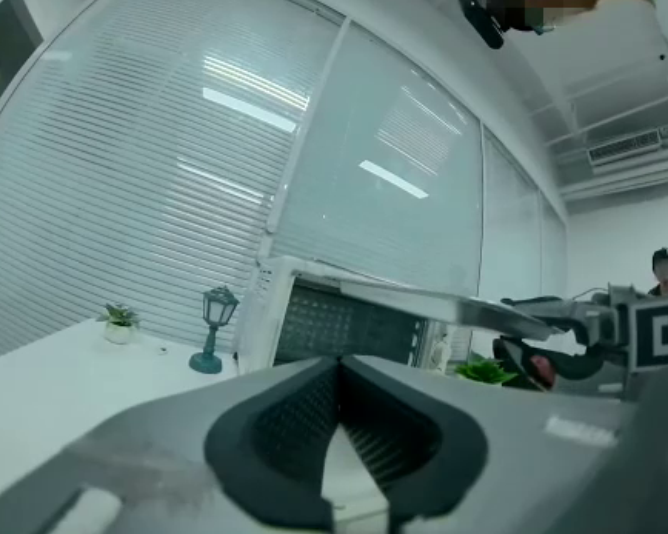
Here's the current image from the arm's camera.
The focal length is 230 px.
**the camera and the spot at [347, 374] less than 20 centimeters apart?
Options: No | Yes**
Yes

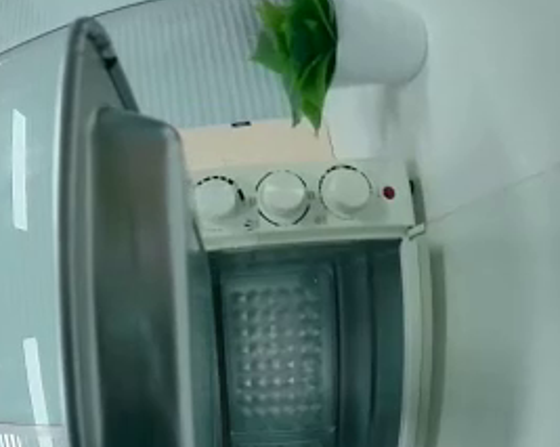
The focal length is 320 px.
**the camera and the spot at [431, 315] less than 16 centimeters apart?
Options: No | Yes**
No

